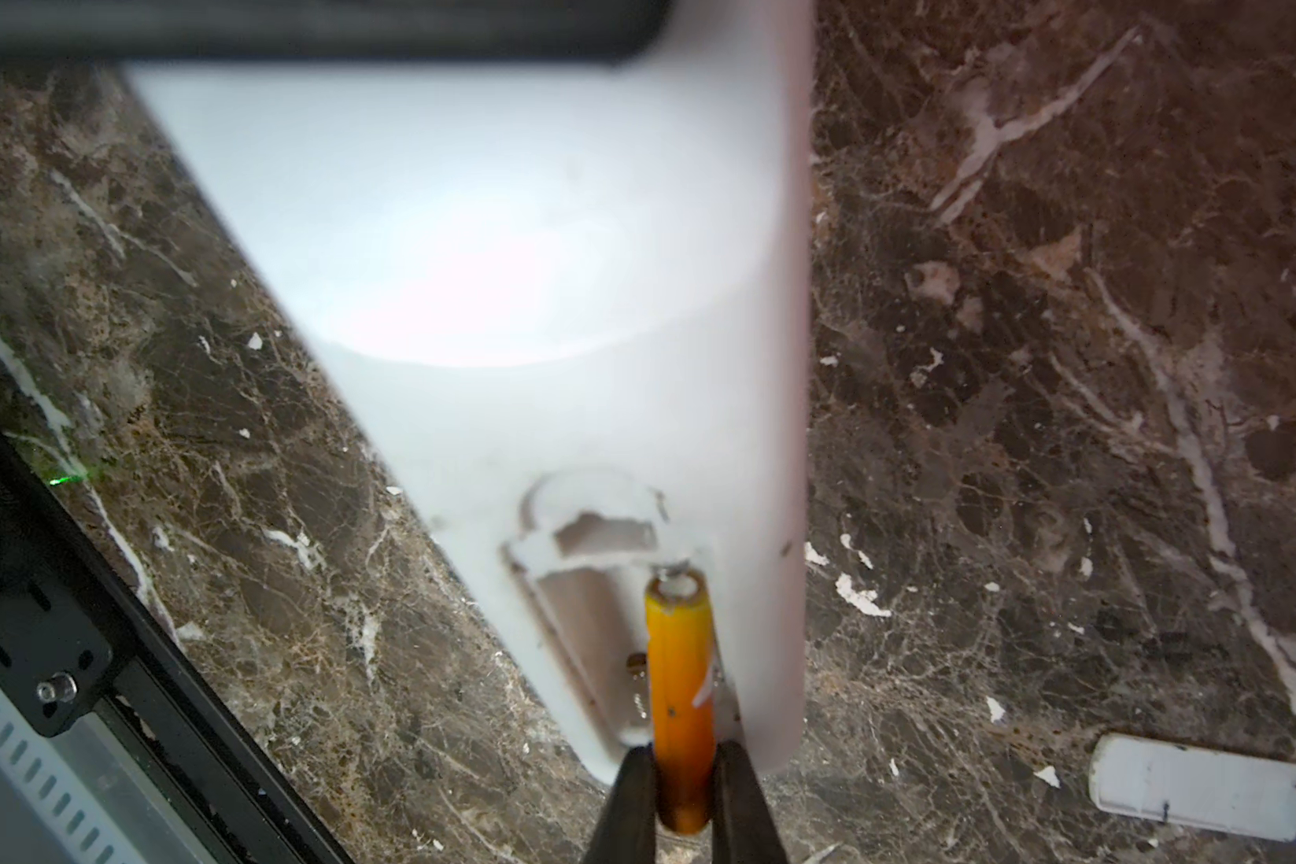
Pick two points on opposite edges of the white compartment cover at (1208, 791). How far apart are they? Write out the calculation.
Actual span ~ 2.6 cm
Edges: (1202, 829), (1215, 750)
Apparent span = sqrt((1215 - 1202)**2 + (829 - 750)**2) = 80 px
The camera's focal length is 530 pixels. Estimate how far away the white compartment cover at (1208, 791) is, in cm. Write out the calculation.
Depth = focal length * actual span / apparent span = 530 * 2.6 / 80 = 17.2 cm
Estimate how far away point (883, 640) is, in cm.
18.9
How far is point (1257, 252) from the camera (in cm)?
15.7
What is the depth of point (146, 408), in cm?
23.4
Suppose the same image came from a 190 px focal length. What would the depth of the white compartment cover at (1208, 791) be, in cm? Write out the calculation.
Depth = focal length * actual span / apparent span = 190 * 2.6 / 80 = 6.2 cm
